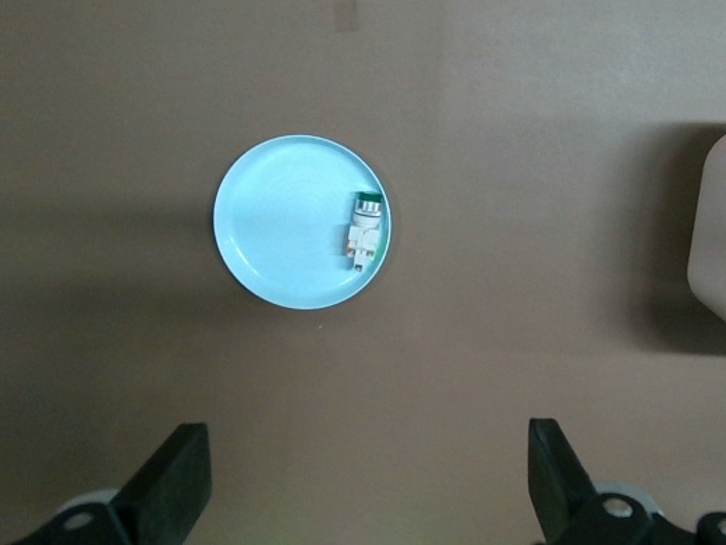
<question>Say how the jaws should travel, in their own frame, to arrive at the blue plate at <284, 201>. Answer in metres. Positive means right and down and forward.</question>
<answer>(-0.118, -0.055, 0.414)</answer>
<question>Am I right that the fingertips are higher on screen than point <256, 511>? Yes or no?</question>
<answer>yes</answer>
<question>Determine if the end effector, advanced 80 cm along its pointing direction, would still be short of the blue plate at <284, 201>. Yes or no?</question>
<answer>no</answer>
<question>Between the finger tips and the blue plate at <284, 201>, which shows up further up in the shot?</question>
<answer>the blue plate at <284, 201></answer>
